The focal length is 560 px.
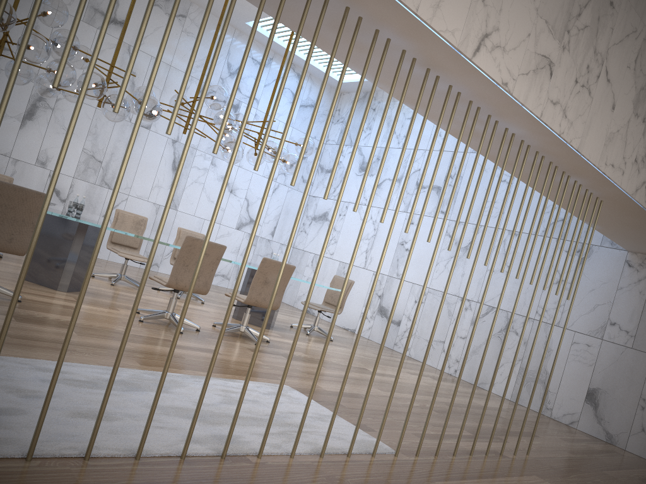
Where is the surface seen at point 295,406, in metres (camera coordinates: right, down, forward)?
(-0.21, 1.26, 4.28)

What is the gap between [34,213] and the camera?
4.76 meters

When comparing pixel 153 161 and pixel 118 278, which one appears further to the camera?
pixel 153 161

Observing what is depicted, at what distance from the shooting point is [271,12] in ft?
11.2

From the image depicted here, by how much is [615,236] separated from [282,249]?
24.0 feet

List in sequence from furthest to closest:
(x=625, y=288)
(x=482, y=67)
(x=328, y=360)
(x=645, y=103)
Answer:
1. (x=625, y=288)
2. (x=328, y=360)
3. (x=645, y=103)
4. (x=482, y=67)

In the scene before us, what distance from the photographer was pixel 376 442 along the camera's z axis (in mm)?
3705

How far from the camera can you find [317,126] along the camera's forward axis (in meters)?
12.6

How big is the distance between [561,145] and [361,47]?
1762 mm

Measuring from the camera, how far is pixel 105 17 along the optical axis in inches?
86.1

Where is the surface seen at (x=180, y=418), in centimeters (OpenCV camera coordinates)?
(-83, 103, 326)

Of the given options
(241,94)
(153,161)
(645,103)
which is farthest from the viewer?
(241,94)

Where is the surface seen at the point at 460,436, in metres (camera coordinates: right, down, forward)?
(1.06, 1.51, 4.33)

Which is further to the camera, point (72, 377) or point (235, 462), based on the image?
point (72, 377)

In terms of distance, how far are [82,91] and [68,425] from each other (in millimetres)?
1586

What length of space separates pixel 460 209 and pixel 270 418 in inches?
74.4

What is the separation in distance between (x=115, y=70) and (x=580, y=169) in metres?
7.97

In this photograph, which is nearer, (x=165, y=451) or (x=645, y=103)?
(x=165, y=451)

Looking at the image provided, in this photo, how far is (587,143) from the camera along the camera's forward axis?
4271mm

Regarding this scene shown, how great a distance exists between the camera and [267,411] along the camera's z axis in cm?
391

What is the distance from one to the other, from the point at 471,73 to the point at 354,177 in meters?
8.50

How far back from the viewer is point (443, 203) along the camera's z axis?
32.9ft

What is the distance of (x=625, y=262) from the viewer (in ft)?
24.8
